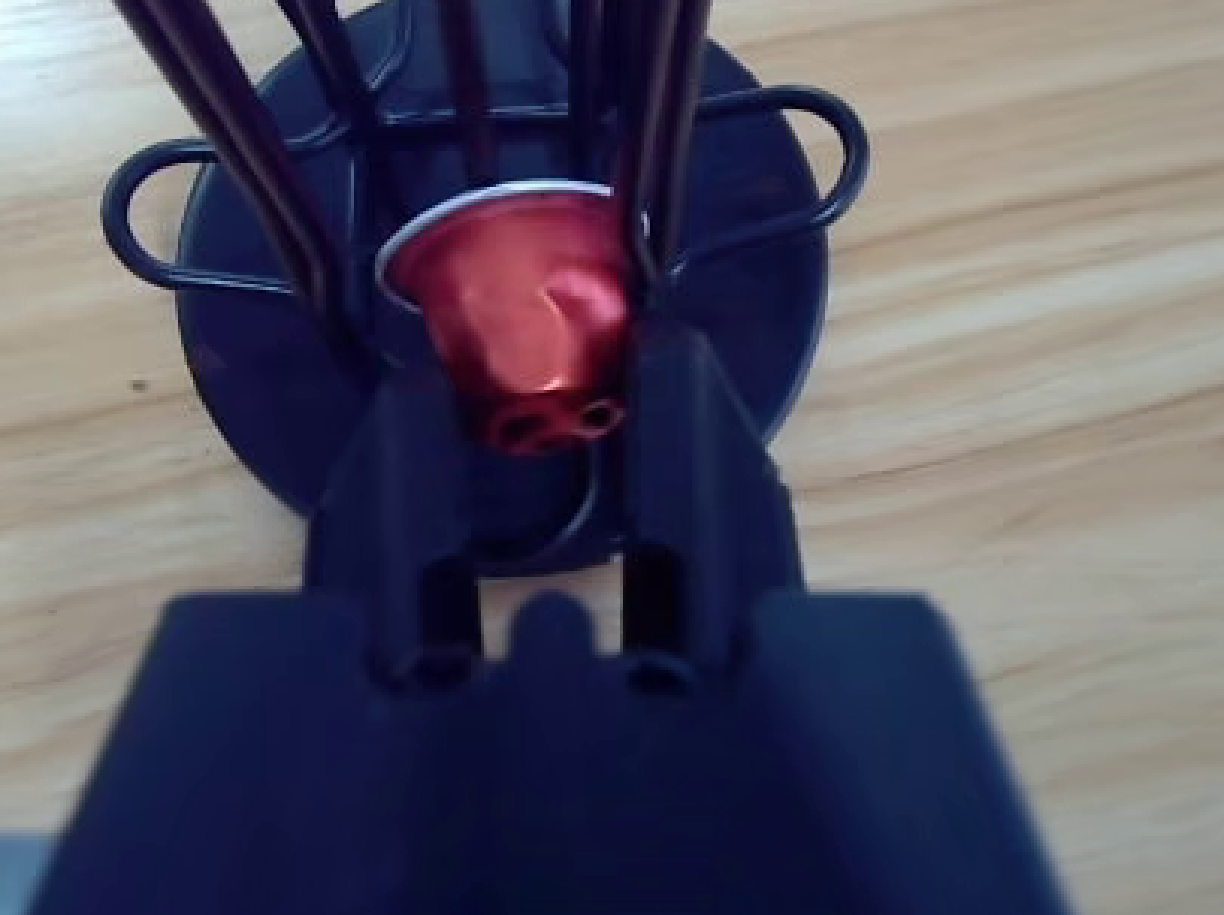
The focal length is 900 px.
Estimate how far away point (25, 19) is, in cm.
17.9
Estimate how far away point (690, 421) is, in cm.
8.7
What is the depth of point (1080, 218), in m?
0.160
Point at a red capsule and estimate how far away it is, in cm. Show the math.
Pixel: (515, 267)
Edge pixels: (484, 192), (547, 447)
Apparent size = √((547 - 484)² + (447 - 192)²) = 263 px
Real size ≈ 3.1 cm
Distance from the camera = focal length · real size / apparent size = 900 · 3.1 / 263 = 10.6 cm
